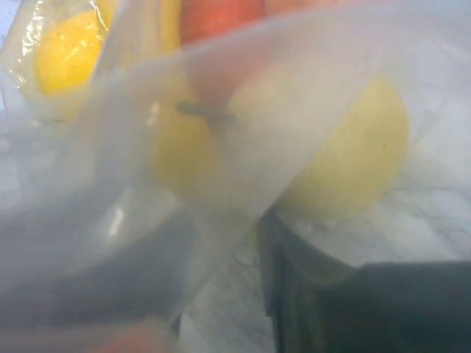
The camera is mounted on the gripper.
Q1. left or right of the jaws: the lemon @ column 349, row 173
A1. Right.

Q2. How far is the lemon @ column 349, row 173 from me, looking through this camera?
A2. 13.8 cm.

